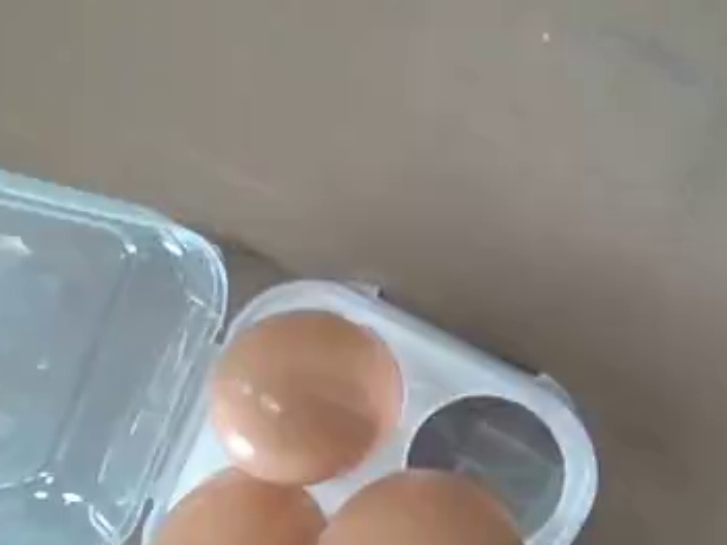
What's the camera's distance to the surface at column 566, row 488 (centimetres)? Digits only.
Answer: 19.3
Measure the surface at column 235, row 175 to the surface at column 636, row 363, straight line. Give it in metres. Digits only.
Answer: 0.128
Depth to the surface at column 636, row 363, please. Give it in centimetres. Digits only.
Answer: 21.9
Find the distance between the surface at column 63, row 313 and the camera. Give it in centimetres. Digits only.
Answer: 21.2
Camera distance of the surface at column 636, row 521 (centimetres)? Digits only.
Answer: 22.2
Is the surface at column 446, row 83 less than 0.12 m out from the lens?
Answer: no
